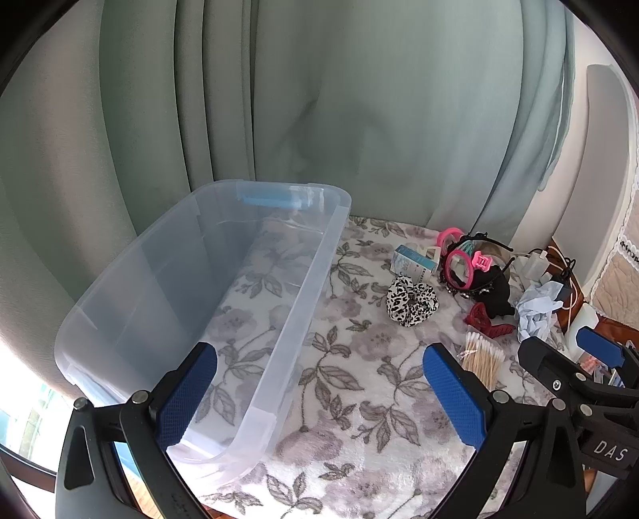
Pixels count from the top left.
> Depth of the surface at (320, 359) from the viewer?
29.1 centimeters
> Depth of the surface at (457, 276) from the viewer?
38.5 centimeters
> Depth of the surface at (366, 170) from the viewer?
43.9 centimeters
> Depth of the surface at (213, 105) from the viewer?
29.6 centimeters
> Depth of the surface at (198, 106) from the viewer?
26.8 centimeters
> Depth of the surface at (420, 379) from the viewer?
26.5 centimeters
